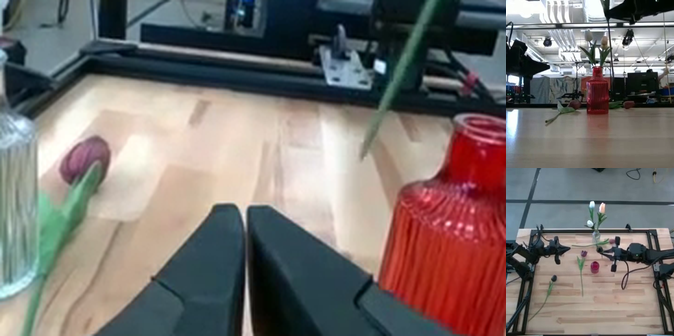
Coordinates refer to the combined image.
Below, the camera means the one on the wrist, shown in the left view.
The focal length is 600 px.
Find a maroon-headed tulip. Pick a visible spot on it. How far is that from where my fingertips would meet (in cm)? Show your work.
Where the fingertips would meet: pixel (246, 229), depth ≈ 11.0 cm
Maroon-headed tulip: pixel (82, 163), depth ≈ 42.6 cm
Ahead = object depth - fingertip depth = 42.6 - 11.0 = 31.6 cm
Right of the fingertips ≈ -8.8 cm
Down from the fingertips ≈ 0.8 cm
Total distance = sqrt(ahead^2 + right^2 + down^2) = sqrt(31.6^2 + (-8.8)^2 + 0.8^2) = 32.8 cm
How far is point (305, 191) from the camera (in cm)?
47.2
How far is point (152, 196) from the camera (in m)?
0.440
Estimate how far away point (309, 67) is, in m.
0.761
